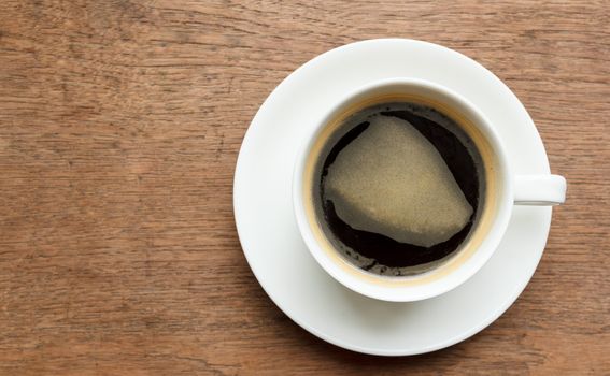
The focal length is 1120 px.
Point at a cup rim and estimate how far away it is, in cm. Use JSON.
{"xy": [443, 279], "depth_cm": 50.3}
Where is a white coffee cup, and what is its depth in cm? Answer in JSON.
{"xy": [476, 240], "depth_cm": 51.8}
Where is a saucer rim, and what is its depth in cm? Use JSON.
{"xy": [338, 341], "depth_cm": 52.1}
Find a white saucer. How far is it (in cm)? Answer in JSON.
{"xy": [285, 239], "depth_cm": 52.2}
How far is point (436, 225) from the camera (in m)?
0.52
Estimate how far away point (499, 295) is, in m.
0.52
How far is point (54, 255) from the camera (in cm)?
55.8
